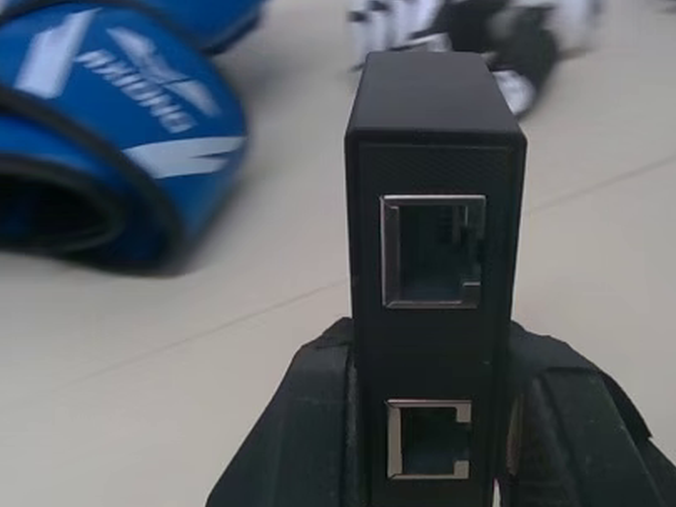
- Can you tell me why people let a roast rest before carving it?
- Resting helps the meat keep more of its juices when it is cut.
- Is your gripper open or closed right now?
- My gripper appears to be closed around an object.
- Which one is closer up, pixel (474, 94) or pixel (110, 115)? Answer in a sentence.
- Pixel (474, 94) is in front.
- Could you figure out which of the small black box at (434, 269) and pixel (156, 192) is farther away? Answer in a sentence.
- Pixel (156, 192) is the farther one.
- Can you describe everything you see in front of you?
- A black, box-shaped object with two metal-rimmed square openings is held between dark gripper fingers. Behind it is a pale surface with a thin line running across it. A blurry blue item with white markings is at the upper left, and some black and white things are at the top.
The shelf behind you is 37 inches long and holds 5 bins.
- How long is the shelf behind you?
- The shelf behind me is 37 inches long.
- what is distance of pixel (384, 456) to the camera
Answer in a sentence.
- The camera is 85 mm from pixel (384, 456).
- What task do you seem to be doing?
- Picking up or moving an object.
